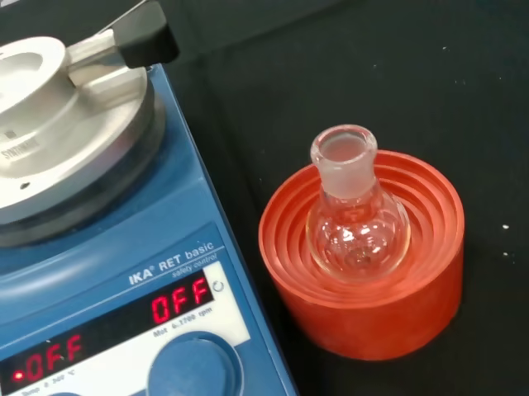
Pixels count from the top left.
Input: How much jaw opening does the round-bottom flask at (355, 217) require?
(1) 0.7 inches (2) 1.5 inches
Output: (2)
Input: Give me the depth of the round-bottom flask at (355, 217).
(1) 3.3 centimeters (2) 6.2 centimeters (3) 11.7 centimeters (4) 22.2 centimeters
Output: (4)
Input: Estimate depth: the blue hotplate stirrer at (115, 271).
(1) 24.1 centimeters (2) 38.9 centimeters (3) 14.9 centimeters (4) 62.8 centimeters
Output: (1)
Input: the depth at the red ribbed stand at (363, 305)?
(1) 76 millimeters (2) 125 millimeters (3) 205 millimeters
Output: (3)
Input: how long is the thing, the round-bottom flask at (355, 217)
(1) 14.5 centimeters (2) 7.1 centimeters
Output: (2)
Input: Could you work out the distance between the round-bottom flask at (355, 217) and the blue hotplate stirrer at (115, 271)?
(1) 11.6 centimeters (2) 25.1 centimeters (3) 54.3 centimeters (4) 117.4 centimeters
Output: (1)
